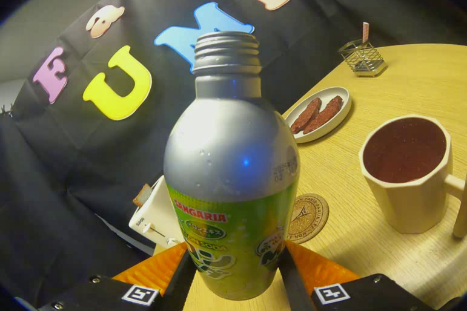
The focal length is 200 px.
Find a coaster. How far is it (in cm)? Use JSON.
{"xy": [308, 218], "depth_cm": 24.4}
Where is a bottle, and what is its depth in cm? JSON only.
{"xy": [231, 181], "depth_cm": 7.2}
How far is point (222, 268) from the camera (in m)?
0.10
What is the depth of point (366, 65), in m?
0.37
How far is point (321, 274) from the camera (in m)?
0.09
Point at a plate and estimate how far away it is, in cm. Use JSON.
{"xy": [334, 120], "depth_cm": 34.6}
